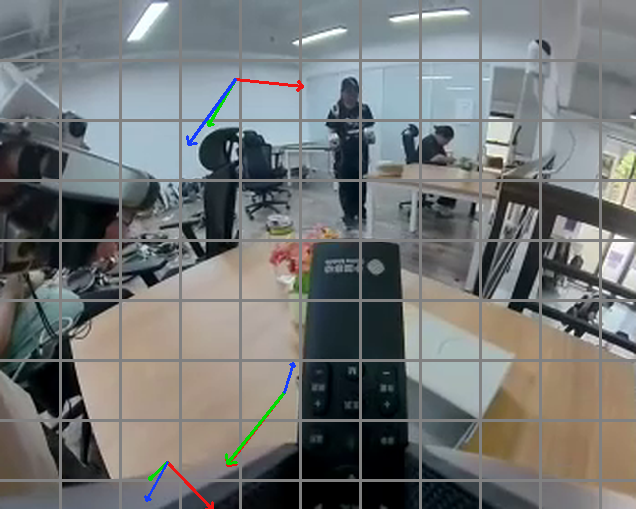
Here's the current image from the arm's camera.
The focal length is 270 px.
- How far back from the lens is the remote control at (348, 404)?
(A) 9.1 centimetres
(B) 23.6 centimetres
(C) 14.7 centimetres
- (A)
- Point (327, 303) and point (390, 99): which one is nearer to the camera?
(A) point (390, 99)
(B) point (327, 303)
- (B)
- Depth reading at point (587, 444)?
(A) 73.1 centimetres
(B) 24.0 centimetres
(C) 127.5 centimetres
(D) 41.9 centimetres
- (B)
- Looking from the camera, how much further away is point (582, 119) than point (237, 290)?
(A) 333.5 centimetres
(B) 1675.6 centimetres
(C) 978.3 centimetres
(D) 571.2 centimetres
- (A)
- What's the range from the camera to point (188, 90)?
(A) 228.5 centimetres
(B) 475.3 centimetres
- (B)
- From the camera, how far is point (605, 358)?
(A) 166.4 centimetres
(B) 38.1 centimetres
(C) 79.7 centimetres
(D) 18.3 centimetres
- (B)
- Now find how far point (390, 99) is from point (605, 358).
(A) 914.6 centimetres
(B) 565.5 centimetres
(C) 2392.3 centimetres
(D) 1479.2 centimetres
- (B)
